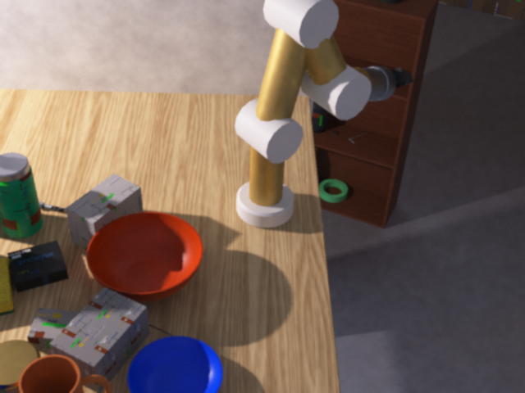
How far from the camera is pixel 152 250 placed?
125.4 centimetres

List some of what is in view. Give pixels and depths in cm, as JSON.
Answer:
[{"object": "bowl", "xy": [145, 255], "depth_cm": 124.8}]

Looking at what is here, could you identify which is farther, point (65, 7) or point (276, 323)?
point (65, 7)

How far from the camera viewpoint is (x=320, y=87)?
118.0cm

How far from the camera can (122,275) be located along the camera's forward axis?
3.982 ft

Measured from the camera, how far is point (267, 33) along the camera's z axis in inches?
60.79

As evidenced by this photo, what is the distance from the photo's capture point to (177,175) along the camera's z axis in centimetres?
142.1

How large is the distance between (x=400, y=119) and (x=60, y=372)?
1.771 meters

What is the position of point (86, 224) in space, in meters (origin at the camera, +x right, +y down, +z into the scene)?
(-0.289, 0.046, 1.211)

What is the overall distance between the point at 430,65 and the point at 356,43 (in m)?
1.200

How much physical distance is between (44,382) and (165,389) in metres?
0.168

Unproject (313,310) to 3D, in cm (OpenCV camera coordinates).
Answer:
(8.2, 18.3, 117.8)

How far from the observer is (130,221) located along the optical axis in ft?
4.085

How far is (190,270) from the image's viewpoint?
119.9 centimetres

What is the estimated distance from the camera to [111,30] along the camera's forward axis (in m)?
1.535

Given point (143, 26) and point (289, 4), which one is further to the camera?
point (143, 26)

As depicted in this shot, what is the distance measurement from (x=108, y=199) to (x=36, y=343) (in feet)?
0.884

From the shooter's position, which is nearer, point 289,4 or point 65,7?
point 289,4
